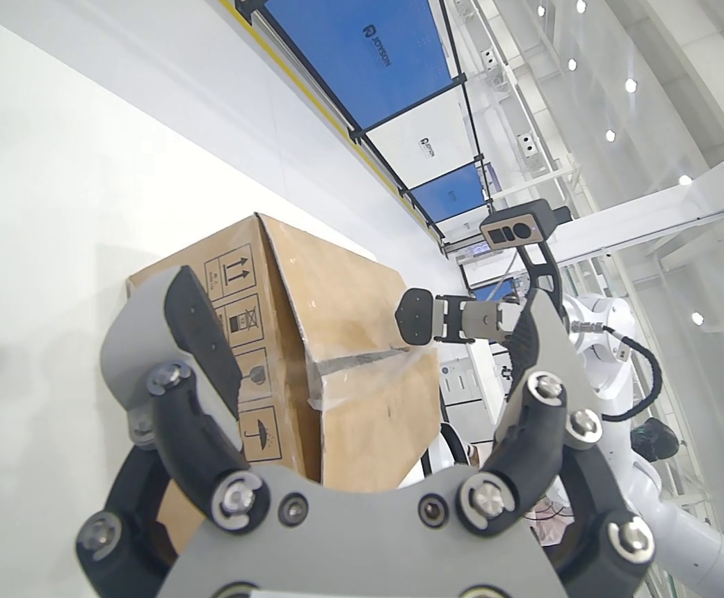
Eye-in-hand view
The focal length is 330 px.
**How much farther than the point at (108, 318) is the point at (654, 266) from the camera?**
16.3 feet.

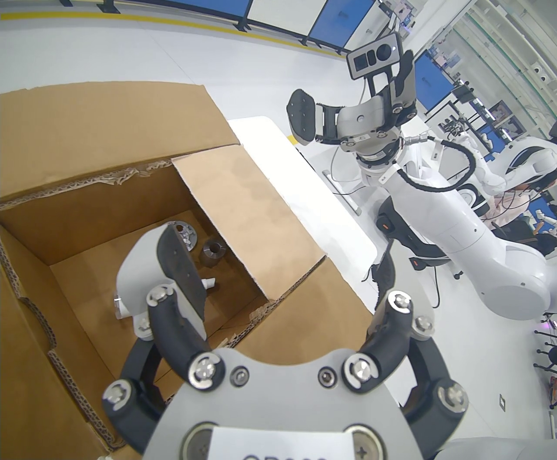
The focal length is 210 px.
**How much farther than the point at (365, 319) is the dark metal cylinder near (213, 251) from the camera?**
0.2 feet.

